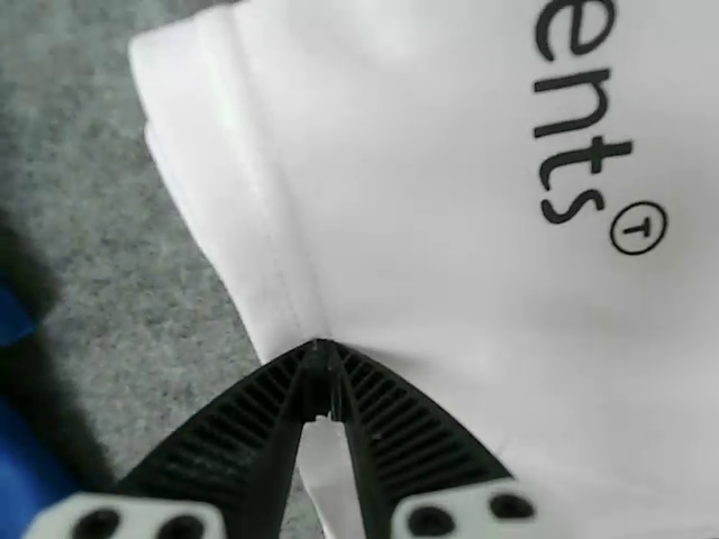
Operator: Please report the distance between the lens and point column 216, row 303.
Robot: Roughly 122 millimeters.
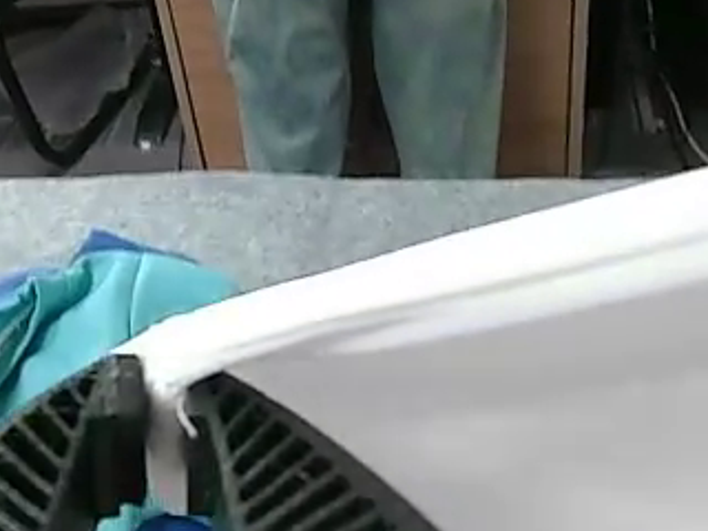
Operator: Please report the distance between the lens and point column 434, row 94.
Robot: Roughly 1261 millimeters.
